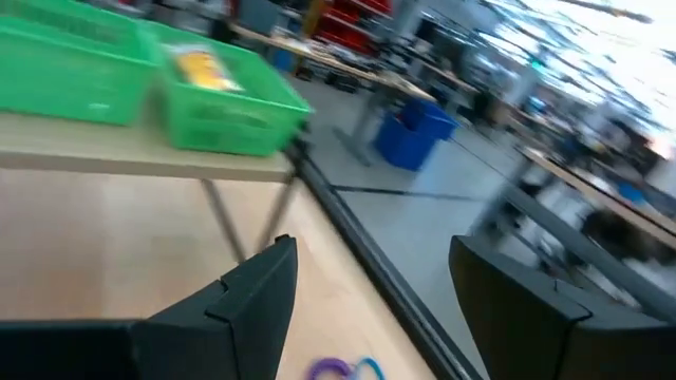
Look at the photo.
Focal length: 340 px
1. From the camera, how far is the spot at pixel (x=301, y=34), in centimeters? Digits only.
261.6
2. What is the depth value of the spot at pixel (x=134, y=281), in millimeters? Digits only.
321
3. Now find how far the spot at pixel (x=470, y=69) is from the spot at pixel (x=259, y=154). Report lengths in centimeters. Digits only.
510.4
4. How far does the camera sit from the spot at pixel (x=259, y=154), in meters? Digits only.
0.306
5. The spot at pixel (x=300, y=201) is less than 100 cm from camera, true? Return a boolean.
true
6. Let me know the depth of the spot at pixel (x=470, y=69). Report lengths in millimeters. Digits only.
4732
